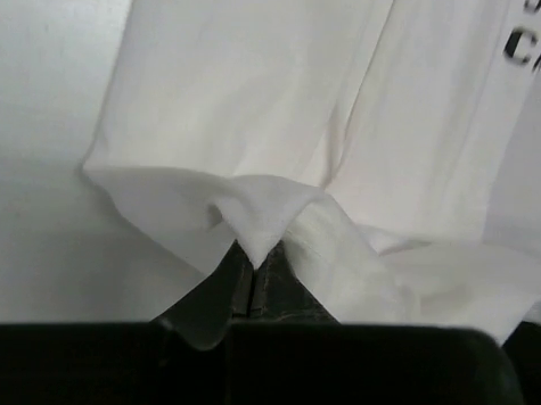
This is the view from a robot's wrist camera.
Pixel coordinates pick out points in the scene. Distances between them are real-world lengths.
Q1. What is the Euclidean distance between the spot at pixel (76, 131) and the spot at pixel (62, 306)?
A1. approximately 9.1 cm

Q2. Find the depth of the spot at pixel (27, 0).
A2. approximately 19.5 cm

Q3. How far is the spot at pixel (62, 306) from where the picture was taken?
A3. approximately 23.1 cm

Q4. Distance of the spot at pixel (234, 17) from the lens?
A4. approximately 22.7 cm

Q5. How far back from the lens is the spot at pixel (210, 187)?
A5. approximately 23.2 cm

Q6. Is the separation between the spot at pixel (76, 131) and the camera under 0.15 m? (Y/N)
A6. N

